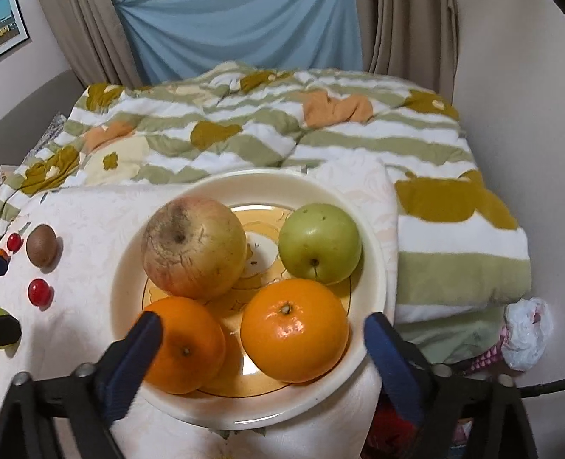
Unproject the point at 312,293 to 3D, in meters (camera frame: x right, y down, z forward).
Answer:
(0.016, 0.032, 0.131)

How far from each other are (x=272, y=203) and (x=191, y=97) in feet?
2.840

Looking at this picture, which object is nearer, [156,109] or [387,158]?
[387,158]

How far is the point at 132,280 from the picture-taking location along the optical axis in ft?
0.605

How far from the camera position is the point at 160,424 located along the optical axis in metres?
0.129

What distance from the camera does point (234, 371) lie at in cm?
14.8

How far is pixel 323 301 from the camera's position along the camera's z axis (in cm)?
12.8

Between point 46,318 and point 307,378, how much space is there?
28.2cm

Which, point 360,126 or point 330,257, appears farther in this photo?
point 360,126

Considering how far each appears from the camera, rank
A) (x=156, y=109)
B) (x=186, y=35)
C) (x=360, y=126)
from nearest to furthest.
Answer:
(x=360, y=126), (x=156, y=109), (x=186, y=35)

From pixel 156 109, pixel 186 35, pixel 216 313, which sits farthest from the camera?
pixel 186 35

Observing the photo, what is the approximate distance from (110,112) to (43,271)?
881 millimetres

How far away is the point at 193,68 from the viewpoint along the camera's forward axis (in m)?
1.292

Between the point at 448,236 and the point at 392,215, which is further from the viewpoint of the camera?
the point at 448,236

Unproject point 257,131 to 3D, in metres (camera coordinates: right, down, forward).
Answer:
(-0.055, -0.232, 0.588)

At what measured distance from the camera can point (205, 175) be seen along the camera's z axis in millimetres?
508

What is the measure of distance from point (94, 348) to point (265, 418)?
16.9 cm

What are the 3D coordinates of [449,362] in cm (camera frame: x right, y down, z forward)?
(36.8, 27.4, 42.1)

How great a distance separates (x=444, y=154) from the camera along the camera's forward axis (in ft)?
1.772

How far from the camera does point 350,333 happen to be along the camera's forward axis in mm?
144

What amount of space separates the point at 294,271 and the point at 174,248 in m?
0.076

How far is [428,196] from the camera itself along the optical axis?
0.372 meters

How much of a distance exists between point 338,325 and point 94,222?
31.3cm
